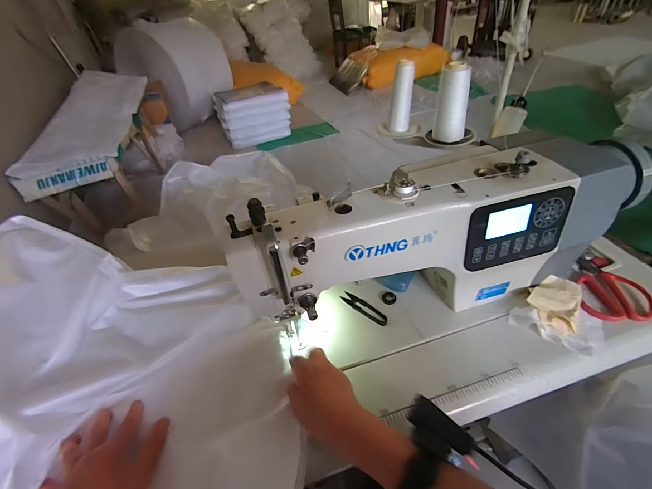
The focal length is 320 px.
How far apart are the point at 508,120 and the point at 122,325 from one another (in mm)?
877

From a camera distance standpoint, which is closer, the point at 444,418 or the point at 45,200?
the point at 444,418

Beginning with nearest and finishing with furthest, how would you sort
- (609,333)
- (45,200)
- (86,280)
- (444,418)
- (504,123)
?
(444,418) → (609,333) → (86,280) → (504,123) → (45,200)

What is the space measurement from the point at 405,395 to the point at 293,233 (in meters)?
0.28

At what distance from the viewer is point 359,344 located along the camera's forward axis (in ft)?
1.72

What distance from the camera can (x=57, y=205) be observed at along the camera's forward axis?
6.058 feet

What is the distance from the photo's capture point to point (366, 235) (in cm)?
38.5

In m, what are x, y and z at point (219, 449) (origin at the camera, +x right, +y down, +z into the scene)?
(-0.122, 0.236, 0.364)

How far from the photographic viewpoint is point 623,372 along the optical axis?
620 millimetres

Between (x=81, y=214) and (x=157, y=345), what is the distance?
1985 millimetres

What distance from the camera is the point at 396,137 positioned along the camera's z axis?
2.867ft

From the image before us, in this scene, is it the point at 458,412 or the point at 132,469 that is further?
the point at 458,412

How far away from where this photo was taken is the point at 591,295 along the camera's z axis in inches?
21.13

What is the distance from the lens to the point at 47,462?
397mm

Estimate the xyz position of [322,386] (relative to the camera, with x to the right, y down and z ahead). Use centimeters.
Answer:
(-0.4, 16.9, 37.8)

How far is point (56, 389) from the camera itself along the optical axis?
441mm

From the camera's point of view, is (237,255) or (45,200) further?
(45,200)

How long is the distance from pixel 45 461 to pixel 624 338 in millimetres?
815

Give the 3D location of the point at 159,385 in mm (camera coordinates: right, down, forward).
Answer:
(-236, 200, 449)

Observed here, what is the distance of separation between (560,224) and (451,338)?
0.23 meters

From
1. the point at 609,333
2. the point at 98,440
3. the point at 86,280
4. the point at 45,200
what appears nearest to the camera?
the point at 98,440

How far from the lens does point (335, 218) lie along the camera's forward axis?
385 millimetres

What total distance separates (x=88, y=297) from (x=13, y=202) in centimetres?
175.0
